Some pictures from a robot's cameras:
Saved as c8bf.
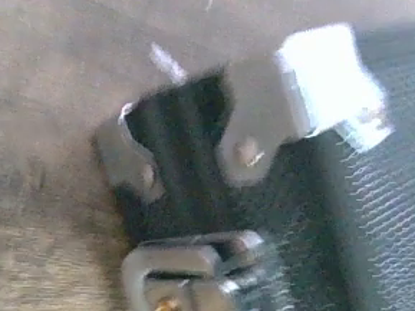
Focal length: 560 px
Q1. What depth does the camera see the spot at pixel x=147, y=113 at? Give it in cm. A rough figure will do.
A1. Approximately 12 centimeters

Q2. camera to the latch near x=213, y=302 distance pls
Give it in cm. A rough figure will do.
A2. Approximately 10 centimeters

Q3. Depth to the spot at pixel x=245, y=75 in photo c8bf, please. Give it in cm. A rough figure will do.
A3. Approximately 10 centimeters

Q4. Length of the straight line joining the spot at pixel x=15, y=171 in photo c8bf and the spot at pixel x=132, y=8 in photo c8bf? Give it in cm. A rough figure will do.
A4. Approximately 6 centimeters

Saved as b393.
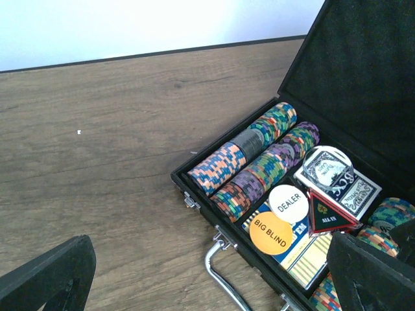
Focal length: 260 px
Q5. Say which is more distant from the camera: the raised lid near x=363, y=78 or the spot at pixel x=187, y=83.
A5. The spot at pixel x=187, y=83

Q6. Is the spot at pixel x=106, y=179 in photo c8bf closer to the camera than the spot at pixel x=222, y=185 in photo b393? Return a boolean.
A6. True

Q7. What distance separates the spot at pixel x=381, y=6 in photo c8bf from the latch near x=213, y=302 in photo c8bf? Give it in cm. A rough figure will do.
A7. Approximately 18 centimeters

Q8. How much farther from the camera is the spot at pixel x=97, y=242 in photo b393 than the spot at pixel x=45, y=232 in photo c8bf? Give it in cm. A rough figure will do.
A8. 17 centimeters

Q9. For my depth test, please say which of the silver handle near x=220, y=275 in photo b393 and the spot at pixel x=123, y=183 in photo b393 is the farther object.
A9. The spot at pixel x=123, y=183 in photo b393

